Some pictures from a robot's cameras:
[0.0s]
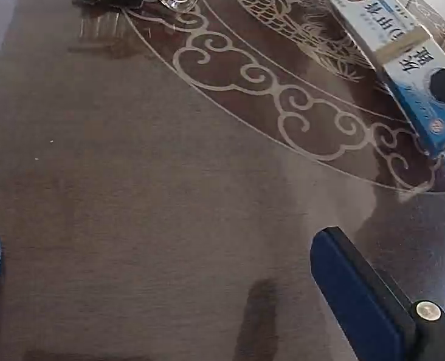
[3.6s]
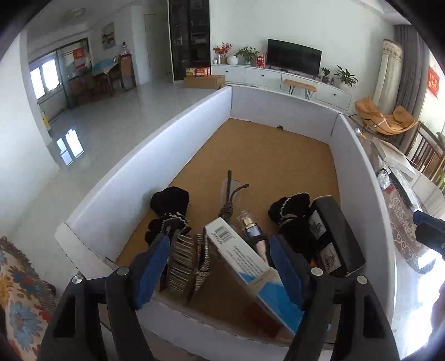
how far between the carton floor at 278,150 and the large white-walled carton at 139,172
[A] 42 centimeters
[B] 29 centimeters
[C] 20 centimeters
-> B
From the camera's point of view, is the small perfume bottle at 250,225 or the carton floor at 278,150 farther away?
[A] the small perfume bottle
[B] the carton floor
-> B
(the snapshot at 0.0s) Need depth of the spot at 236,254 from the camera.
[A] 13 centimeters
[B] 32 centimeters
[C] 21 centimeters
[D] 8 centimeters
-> A
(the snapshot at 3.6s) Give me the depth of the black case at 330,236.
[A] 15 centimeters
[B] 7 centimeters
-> A
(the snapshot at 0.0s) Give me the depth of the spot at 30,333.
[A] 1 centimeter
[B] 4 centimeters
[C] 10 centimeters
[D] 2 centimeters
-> C
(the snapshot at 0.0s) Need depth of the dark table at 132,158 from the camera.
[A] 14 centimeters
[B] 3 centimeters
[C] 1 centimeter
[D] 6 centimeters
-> A
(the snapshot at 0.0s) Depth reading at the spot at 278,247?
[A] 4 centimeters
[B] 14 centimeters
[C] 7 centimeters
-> B
